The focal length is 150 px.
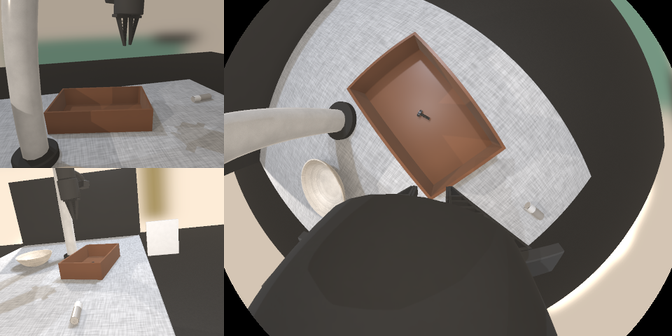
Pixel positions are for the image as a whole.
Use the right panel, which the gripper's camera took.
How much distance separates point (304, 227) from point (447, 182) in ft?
7.592

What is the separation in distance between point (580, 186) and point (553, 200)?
0.116 metres

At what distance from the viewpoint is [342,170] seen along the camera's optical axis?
1.054 ft

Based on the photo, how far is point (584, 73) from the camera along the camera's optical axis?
834 millimetres

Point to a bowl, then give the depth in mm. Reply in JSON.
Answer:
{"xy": [321, 186], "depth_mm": 329}

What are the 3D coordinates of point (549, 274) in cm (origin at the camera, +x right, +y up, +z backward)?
(149.7, -155.9, -150.3)

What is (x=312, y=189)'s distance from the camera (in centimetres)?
31.1

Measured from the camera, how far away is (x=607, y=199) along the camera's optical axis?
3.913ft

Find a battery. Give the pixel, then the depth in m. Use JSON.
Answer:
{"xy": [534, 211], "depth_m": 0.329}

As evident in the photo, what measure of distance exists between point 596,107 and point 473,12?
4.700ft

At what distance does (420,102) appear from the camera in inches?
11.09

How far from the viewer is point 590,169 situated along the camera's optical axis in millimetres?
1083

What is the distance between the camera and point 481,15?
2.456 ft

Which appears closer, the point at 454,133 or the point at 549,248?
the point at 549,248

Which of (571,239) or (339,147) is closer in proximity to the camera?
(339,147)

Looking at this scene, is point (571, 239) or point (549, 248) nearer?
point (549, 248)

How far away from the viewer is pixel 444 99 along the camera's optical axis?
281 mm

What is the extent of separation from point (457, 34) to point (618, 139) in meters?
2.183

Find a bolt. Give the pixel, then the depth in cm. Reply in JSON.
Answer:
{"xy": [422, 115], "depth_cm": 28.0}

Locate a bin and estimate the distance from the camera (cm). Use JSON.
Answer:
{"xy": [420, 138], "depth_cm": 30.1}

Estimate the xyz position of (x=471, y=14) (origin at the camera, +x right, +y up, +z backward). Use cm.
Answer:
(18.8, 119.9, -74.7)
